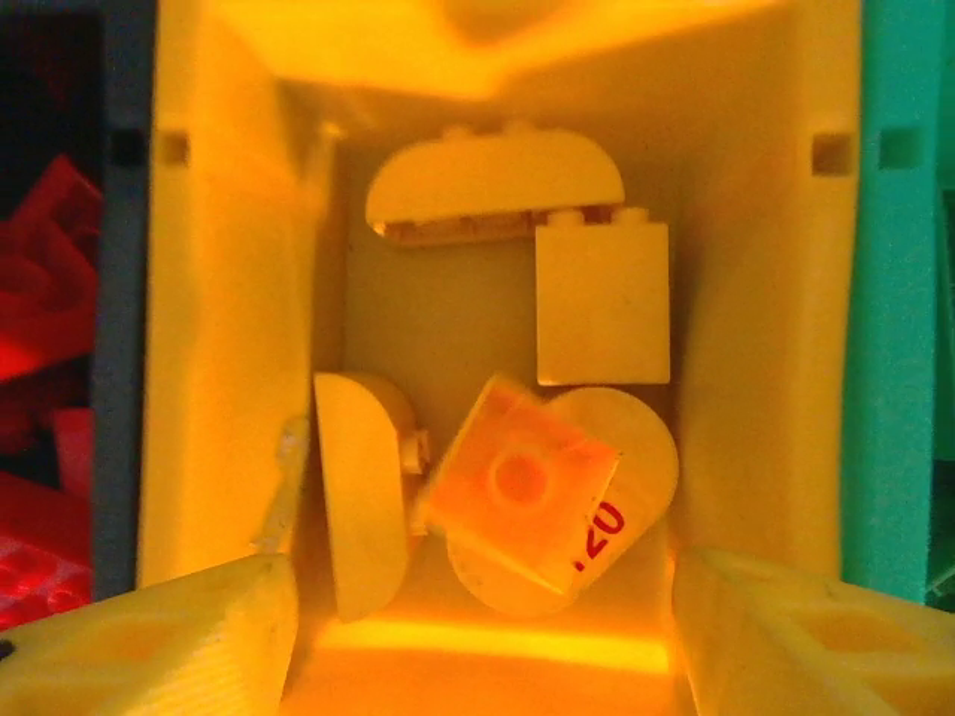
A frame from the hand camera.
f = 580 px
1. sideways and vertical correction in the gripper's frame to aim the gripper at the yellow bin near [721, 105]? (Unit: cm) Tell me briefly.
Move the gripper 4.8cm to the right and 6.8cm up.
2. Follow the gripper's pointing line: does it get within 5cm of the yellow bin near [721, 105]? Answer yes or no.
no
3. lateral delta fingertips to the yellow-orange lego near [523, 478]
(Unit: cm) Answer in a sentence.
With respect to the gripper tips, the lateral displacement of the yellow-orange lego near [523, 478] is 0.9cm to the right.
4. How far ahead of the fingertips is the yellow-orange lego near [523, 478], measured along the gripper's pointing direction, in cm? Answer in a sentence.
Moving straight along its axis, the tool tip reaches the level of the yellow-orange lego near [523, 478] after 4.1cm.
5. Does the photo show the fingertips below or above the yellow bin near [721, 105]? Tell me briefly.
In the photo, the fingertips are below the yellow bin near [721, 105].
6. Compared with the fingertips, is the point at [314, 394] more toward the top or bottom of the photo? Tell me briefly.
The point at [314, 394] is closer to the top edge than the fingertips.
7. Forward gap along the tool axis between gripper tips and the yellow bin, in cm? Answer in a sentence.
In the gripper's forward direction, the gap from the tips to the yellow bin measures 5.8cm.
